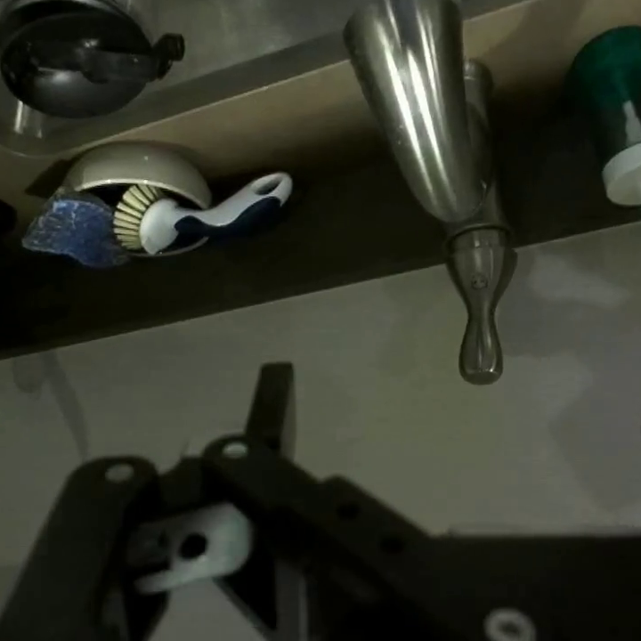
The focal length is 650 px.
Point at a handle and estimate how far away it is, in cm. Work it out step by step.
Position in the image: (250, 210)
Edges: (140, 232), (288, 198)
Span in the image = sqrt((288 - 140)^2 + (232 - 198)^2) = 152 px
Actual span ≈ 12.9 cm
Distance from the camera = focal length * actual span / span in the image = 650 * 12.9 / 152 = 55.2 cm
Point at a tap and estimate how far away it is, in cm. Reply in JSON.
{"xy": [428, 87], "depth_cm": 27.8}
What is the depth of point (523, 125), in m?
0.562
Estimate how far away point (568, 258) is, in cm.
53.6
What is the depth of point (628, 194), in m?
0.458
